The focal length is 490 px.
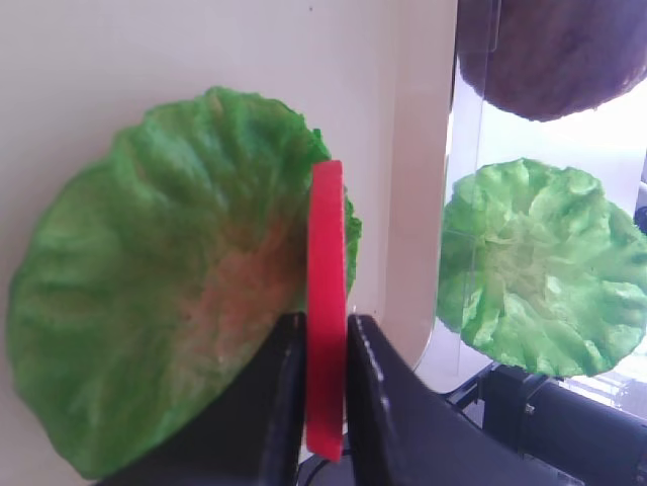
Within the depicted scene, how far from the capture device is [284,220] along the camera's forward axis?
168mm

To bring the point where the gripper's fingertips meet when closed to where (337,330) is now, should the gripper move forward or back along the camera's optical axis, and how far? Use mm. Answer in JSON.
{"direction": "back", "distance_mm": 18}

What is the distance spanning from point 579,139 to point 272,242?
0.364 m

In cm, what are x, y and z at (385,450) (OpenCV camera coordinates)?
(0.8, 3.1, 6.7)

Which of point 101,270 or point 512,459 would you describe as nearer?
point 512,459

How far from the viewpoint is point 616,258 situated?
0.241 meters

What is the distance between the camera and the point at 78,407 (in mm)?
129

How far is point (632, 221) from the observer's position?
0.233 meters

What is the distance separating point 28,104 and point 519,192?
227 mm

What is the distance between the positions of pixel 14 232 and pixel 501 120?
28.4cm

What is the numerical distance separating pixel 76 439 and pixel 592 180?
0.237 metres

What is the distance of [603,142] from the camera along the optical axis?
47.5cm

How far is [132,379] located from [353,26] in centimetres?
15.4

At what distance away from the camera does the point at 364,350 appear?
9.7cm

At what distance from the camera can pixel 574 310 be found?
0.261 m

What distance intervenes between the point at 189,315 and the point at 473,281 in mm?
190

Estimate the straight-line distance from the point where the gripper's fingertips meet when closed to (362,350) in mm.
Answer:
25

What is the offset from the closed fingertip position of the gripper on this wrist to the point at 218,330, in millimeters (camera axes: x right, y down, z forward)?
(-34, 6, 35)

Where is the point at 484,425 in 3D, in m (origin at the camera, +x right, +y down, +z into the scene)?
(0.142, 0.181, 0.443)

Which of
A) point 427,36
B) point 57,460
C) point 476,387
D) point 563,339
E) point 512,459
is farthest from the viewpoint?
point 476,387

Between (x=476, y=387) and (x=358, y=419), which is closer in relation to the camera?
(x=358, y=419)

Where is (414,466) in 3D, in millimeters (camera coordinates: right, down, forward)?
(11, 30, 61)

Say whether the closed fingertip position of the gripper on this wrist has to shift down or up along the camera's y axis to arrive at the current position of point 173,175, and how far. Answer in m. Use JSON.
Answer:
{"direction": "up", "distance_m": 0.040}

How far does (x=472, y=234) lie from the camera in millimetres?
279

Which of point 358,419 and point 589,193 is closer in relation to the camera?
point 358,419

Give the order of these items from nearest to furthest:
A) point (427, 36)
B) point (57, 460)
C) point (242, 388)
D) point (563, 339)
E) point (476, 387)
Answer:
point (242, 388), point (57, 460), point (427, 36), point (563, 339), point (476, 387)

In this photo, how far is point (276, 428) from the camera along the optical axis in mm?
72
